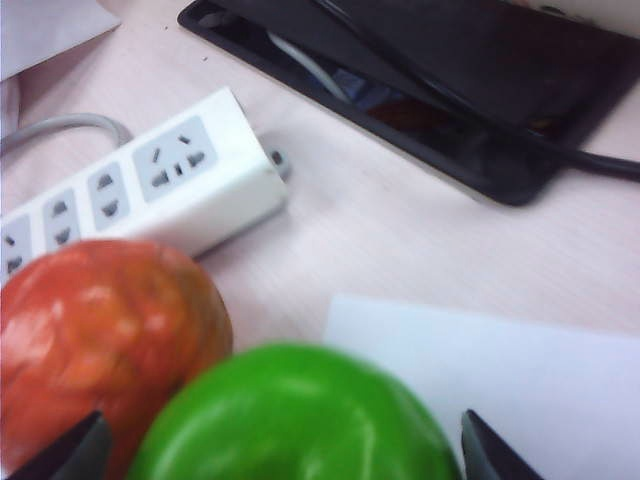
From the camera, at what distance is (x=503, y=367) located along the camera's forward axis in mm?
148

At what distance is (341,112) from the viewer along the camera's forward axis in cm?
22.0

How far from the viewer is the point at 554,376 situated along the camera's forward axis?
142 mm

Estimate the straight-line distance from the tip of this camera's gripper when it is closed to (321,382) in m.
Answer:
0.010

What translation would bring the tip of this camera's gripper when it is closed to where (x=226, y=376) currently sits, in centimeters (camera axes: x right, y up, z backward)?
(-1.3, 0.7, -0.5)

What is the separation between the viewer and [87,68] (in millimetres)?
315

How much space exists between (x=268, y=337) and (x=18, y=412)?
8.4cm

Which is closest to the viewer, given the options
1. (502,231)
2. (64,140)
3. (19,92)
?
(502,231)

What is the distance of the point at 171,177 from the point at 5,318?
0.263 feet

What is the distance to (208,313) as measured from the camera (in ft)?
0.443

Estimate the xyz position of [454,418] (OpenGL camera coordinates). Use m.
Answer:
(0.041, -0.057, -0.144)

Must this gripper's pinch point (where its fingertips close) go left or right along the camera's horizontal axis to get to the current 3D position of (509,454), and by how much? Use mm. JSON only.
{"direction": "right", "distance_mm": 43}

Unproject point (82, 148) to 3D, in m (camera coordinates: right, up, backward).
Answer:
(-0.144, 0.053, -0.271)

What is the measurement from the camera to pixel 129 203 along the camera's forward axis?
0.604 ft

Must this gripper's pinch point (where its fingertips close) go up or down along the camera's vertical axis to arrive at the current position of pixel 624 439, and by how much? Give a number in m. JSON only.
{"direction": "down", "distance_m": 0.020}

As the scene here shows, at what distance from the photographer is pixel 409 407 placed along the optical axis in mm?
99

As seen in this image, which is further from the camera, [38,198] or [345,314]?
[38,198]

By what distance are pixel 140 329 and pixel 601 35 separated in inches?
8.20

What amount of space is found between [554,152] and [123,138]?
219mm

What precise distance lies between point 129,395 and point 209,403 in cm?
3.4

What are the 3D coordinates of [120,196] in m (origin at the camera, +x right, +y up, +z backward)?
(-0.084, 0.017, -0.188)

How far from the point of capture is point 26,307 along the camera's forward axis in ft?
0.404

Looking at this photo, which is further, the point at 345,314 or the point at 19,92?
the point at 19,92

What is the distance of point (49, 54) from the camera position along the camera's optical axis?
295mm

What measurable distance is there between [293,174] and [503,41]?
109 millimetres

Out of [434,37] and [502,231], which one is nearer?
[502,231]

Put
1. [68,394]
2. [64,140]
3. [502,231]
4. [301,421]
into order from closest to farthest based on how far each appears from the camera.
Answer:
[301,421] → [68,394] → [502,231] → [64,140]
